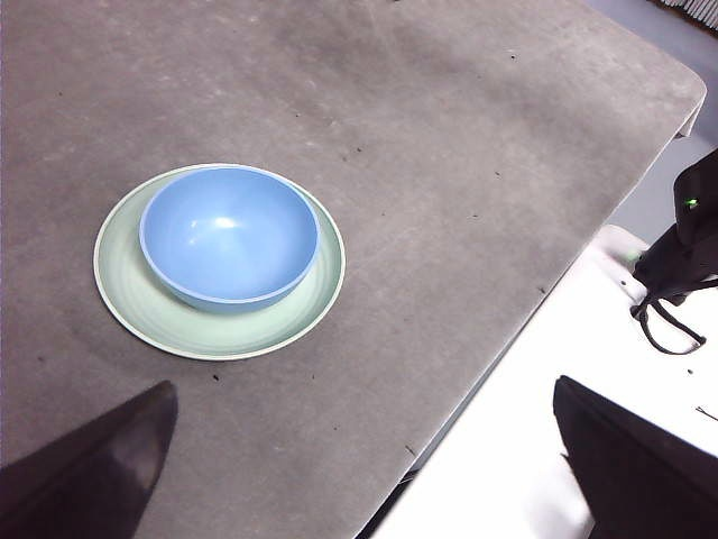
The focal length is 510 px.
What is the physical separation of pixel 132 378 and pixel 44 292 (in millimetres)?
104

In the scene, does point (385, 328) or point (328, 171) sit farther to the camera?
point (328, 171)

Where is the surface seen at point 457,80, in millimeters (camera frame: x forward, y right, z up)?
(694, 122, 258)

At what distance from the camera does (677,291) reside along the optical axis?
1.678 feet

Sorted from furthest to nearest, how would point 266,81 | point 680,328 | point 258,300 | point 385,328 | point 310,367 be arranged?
point 266,81 > point 680,328 > point 385,328 > point 310,367 > point 258,300

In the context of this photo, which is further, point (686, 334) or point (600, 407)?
point (686, 334)

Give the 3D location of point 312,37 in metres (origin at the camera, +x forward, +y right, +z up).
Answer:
(0.678, -0.073, 0.308)

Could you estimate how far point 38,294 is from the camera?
1.311ft

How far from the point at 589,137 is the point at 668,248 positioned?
236mm

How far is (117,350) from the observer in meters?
0.388

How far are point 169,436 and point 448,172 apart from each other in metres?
0.507

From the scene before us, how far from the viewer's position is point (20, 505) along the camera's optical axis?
0.243 ft

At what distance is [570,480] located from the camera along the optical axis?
1.338 ft

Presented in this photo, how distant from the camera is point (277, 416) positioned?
1.266 feet

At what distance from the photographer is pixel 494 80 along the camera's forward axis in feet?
2.341

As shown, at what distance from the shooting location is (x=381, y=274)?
0.482 m

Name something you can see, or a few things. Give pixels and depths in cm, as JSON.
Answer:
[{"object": "green light", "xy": [692, 203], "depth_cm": 46.7}, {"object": "bowl", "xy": [227, 236], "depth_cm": 45.6}, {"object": "plate", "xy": [147, 304], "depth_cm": 40.6}]

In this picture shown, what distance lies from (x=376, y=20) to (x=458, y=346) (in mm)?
517
